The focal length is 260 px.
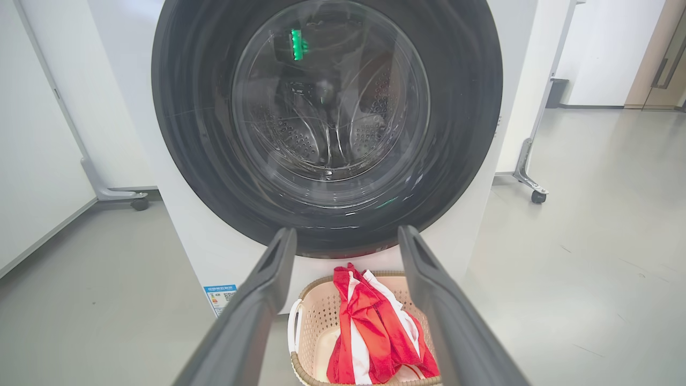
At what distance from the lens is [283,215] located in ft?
1.427

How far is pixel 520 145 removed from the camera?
1.105 m

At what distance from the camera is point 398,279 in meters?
0.534

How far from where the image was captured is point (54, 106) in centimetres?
77.4

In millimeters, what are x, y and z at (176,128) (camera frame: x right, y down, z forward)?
(-229, -105, 351)

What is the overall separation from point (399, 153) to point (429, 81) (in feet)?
0.380

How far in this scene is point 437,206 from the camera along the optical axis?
434mm

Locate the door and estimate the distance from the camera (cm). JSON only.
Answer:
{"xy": [182, 134], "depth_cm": 35.7}

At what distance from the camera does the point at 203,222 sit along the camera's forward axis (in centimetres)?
46.8

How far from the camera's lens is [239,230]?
0.436 metres

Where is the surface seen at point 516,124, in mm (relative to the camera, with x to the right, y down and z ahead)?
(703, -332, 1054)

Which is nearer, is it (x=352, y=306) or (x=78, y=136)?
(x=352, y=306)

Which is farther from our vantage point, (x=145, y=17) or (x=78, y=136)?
(x=78, y=136)

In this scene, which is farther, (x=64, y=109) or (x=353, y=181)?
(x=64, y=109)

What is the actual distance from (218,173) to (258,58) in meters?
0.177

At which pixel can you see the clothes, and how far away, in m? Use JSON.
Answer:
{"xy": [370, 333], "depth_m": 0.404}

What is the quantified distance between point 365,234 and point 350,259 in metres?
0.108

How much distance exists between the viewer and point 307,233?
45.0cm

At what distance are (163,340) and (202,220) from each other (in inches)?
9.87
